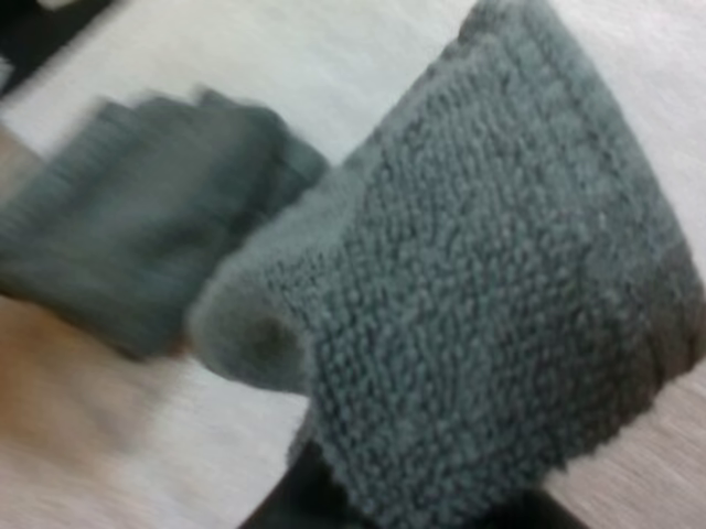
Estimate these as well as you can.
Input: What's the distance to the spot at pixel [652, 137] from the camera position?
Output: It's roughly 36.2cm from the lens.
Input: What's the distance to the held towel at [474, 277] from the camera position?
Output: It's roughly 9.4cm from the lens.
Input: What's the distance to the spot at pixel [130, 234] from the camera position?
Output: It's roughly 34.4cm from the lens.
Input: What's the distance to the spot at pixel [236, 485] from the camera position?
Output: It's roughly 32.8cm from the lens.
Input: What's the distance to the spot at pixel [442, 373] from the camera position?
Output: It's roughly 9.4cm from the lens.
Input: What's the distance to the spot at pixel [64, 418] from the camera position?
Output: It's roughly 37.0cm from the lens.
